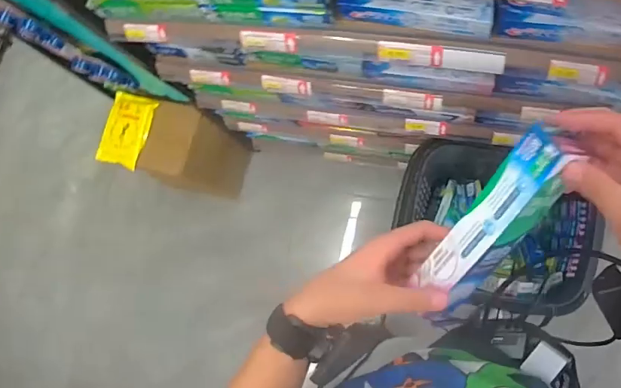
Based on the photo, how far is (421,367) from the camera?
18.83 inches

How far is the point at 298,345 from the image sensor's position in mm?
412

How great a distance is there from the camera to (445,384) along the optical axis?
430 millimetres

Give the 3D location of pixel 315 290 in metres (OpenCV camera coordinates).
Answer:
(0.004, 0.086, 0.406)

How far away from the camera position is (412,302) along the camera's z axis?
15.04 inches

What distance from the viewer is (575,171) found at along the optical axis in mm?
297

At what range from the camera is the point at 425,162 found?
1078 mm

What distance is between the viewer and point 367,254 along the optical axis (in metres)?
0.401

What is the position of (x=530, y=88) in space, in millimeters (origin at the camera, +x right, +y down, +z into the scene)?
(381, -169, 721)

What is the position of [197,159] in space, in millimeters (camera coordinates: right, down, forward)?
(-329, -95, 1321)

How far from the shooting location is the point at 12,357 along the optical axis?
1.842 metres

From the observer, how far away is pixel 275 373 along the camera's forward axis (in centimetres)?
42.0
